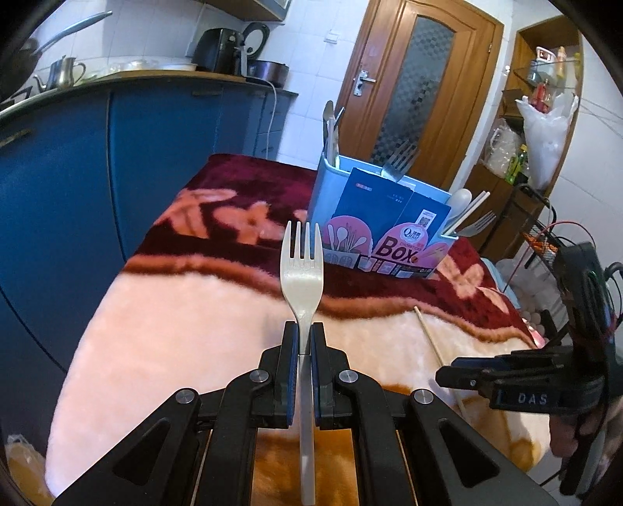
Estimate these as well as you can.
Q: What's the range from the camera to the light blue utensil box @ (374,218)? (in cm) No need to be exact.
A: About 23 cm
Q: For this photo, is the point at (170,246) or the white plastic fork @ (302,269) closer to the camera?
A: The white plastic fork @ (302,269)
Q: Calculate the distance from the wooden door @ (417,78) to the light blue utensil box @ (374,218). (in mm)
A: About 1438 mm
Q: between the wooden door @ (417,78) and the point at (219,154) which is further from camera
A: The wooden door @ (417,78)
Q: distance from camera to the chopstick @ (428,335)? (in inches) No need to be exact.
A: About 9 in
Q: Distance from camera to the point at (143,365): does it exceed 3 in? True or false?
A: True
